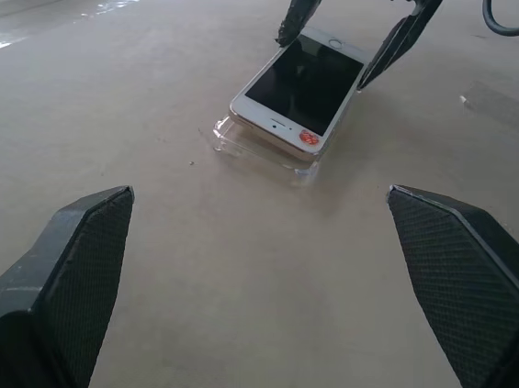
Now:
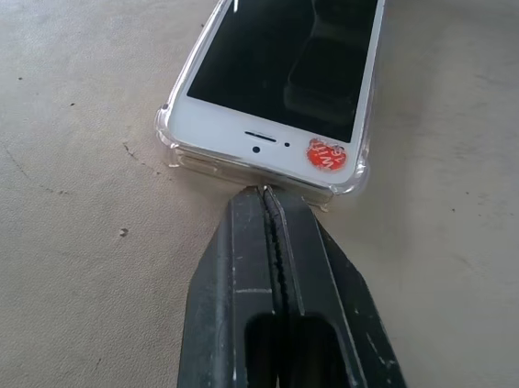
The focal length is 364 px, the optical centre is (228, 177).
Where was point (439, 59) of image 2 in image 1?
[380, 122]
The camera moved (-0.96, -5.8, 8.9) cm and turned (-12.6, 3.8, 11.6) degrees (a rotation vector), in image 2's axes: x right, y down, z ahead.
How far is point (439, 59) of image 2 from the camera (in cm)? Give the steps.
In image 1: (380, 122)
Lens distortion: small
With the camera's turn undone = (380, 122) rotated by (12.6, -3.8, -11.6) degrees = (339, 10)
Shift in x = 339 - 439 = -100 px
Pixels from centre = 339 - 228 = 111 px
Depth = (focal length * move right - pixels from centre * move ahead) / shift = (364 * (-0.96) - 111 * 8.9) / (-100) = (-349.44 - 987.9) / (-100) = -1337.34 / (-100) = 13.4 cm
